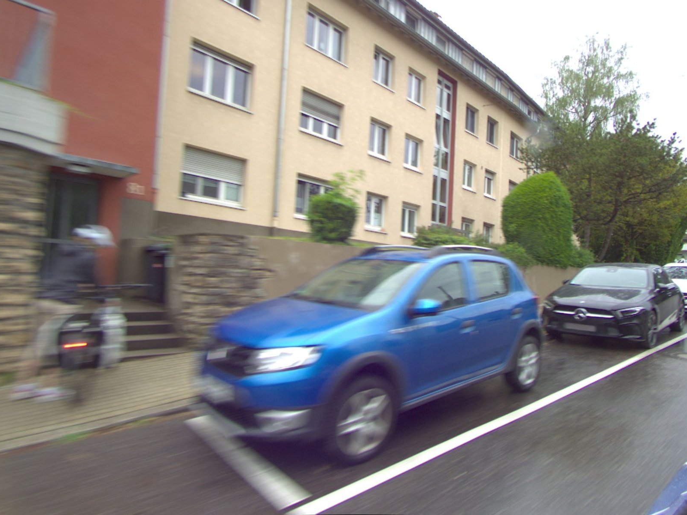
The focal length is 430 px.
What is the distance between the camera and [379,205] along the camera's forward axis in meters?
17.5

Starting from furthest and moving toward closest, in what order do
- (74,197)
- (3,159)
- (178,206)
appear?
(178,206)
(74,197)
(3,159)

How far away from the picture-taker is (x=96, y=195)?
345 inches

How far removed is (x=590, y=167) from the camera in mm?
14807

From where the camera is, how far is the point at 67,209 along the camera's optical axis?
8.44m

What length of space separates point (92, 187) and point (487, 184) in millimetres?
18985

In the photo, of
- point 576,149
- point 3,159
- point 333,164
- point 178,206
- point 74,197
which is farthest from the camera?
point 576,149

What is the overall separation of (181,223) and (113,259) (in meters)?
2.63

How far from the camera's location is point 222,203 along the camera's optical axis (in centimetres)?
1228

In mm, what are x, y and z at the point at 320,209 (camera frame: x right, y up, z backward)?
(-406, 824, -7557)

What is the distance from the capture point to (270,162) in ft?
42.9

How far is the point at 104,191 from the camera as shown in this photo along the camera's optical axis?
342 inches

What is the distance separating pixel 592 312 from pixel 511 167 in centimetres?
1873

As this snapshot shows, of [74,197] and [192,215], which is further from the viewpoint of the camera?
[192,215]

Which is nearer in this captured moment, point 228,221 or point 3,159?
point 3,159

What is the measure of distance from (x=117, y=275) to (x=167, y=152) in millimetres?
3621

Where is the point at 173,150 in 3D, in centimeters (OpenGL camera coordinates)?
(-438, 266, -1109)

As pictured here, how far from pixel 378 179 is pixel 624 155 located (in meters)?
8.10

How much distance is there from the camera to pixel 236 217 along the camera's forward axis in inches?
485

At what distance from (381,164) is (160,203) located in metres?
8.56

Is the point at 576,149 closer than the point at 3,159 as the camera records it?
No

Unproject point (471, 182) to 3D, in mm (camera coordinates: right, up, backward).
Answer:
(6590, 3732, -21696)

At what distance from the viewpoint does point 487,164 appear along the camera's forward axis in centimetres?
2211
